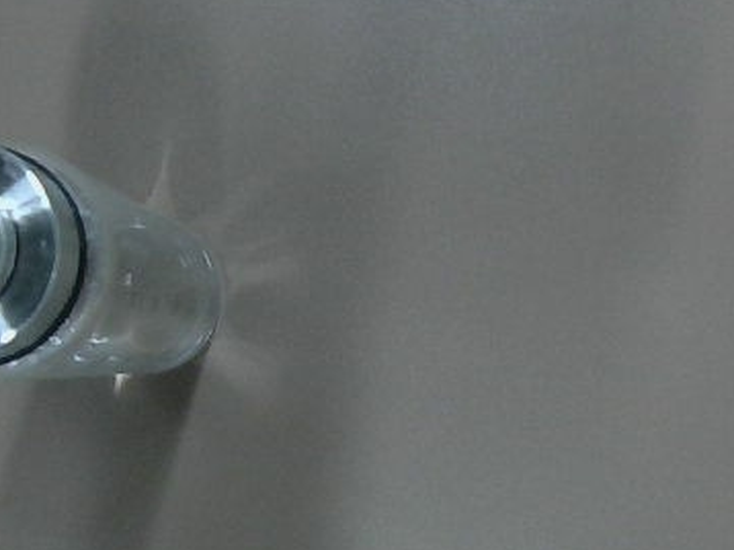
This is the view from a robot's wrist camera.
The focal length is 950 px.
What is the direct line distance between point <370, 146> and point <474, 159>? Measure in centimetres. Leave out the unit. 4
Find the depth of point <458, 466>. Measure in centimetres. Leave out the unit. 37
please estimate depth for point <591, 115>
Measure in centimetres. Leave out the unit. 37
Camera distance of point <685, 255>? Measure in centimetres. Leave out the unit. 37
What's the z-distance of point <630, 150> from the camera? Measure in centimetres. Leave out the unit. 37
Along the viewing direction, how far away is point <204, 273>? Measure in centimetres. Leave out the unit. 35
